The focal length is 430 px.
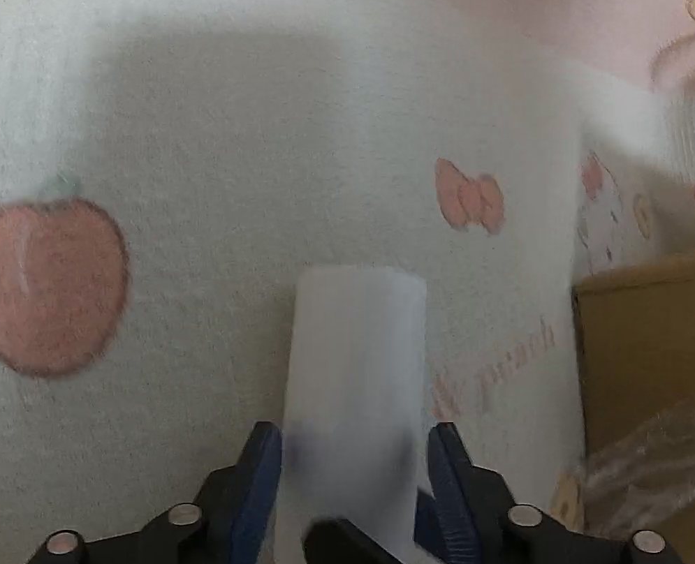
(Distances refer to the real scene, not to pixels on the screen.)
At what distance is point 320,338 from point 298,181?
0.065 m

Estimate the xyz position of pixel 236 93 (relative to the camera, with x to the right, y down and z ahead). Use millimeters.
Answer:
(-42, -72, 149)

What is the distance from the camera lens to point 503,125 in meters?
0.248

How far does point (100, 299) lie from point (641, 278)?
0.280m

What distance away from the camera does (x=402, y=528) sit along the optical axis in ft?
0.383

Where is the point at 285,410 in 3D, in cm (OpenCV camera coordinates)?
(-2.0, 4.0, 12.8)

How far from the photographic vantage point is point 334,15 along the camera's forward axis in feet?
0.595

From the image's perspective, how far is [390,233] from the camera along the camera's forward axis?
0.180m

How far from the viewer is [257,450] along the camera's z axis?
9.5 cm

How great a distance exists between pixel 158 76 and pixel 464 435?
201 millimetres

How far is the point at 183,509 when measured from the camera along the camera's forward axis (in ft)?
0.236

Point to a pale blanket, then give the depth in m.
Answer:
(159,91), 0.132 m

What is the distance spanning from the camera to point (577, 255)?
0.281 m

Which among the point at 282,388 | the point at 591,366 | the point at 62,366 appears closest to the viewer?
the point at 62,366

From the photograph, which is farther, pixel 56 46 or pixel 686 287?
pixel 686 287

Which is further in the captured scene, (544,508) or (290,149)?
(544,508)

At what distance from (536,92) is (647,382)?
224 millimetres

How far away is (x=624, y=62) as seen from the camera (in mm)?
379
